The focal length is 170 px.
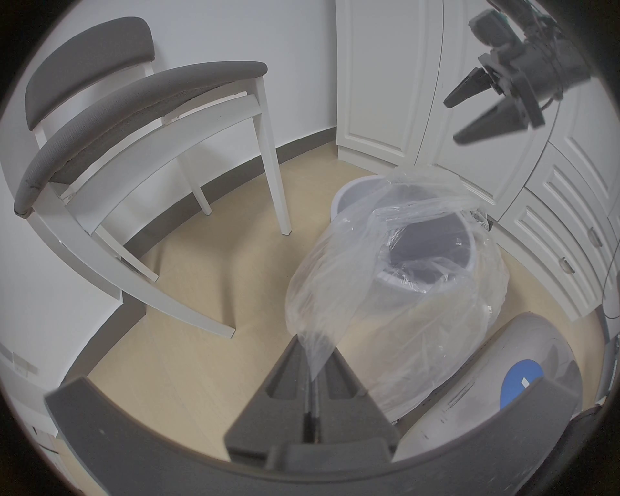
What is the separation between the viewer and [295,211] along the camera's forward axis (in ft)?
1.957

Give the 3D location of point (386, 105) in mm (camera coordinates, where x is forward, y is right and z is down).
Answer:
(473, 288, -538)

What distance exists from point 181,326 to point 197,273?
16.8 cm

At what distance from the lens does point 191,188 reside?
519 mm

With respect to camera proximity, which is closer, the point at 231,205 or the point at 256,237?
the point at 256,237

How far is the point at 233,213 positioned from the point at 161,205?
295 millimetres

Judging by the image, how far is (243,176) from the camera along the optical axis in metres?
0.714

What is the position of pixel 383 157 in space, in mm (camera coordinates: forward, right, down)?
(637, 320, -395)

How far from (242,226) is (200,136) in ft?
1.369

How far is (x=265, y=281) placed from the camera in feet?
1.426

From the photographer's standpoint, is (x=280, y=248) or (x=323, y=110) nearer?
(x=280, y=248)

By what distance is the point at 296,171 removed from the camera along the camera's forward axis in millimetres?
775

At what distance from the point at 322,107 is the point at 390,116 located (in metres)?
0.501

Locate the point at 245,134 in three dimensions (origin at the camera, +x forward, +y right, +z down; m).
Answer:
(0.608, -0.280, -0.494)

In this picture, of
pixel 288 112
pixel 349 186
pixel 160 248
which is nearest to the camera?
pixel 349 186

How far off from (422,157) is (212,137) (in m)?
0.816

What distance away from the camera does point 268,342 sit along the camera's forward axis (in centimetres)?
34.3

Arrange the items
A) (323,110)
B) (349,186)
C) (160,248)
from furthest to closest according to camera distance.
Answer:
1. (323,110)
2. (160,248)
3. (349,186)

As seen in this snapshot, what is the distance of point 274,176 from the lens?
1.186ft

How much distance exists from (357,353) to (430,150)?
2.272 feet

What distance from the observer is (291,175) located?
2.467 ft

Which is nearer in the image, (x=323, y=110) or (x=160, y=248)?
(x=160, y=248)

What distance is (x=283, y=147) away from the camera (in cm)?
79.1
